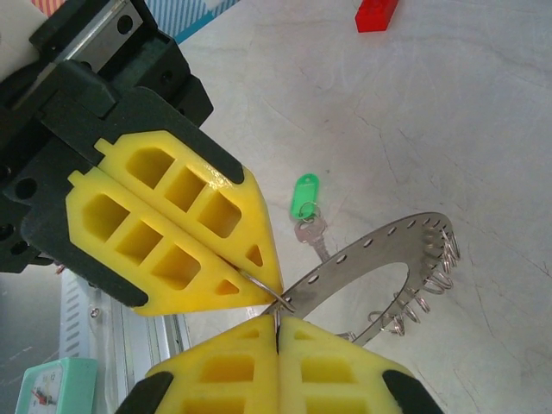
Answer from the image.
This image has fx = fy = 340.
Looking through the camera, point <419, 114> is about 296 mm away.
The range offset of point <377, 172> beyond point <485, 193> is 45 mm.
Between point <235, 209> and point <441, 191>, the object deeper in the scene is point <441, 191>.
